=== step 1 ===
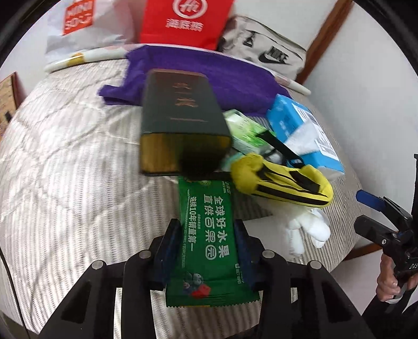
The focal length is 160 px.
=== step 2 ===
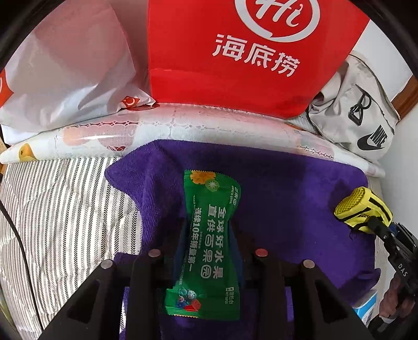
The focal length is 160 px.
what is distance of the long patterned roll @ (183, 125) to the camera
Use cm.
13.1 centimetres
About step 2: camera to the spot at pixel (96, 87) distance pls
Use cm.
10.8 centimetres
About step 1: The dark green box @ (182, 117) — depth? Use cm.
12.5 centimetres
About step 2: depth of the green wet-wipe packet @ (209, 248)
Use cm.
10.9 centimetres
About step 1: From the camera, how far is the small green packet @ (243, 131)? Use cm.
19.4 centimetres
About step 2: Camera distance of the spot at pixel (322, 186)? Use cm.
17.1 centimetres
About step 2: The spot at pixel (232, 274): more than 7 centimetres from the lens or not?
yes
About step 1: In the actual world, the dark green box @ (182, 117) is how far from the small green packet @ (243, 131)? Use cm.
9.4 centimetres
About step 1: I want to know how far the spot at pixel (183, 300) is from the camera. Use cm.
7.0 centimetres
